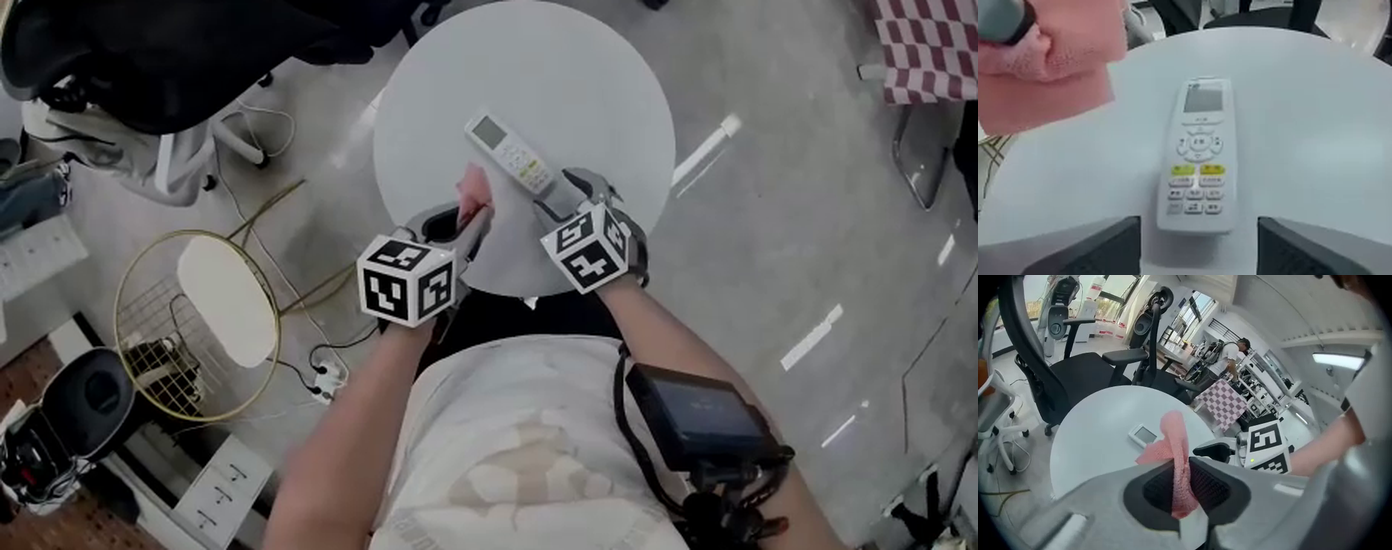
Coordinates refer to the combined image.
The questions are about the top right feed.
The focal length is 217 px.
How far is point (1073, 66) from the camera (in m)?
0.10
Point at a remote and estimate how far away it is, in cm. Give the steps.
Location: (1199, 157)
Endpoints: (1164, 156), (1235, 156)
Span in pixels = 1235 - 1164 = 71 px
Real span: about 5.1 cm
Depth = focal length * real span / span in pixels = 217 * 5.1 / 71 = 15.6 cm
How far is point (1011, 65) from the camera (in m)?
0.08
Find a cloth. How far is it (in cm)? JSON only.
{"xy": [1048, 45], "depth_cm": 9.1}
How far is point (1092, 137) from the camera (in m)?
0.21
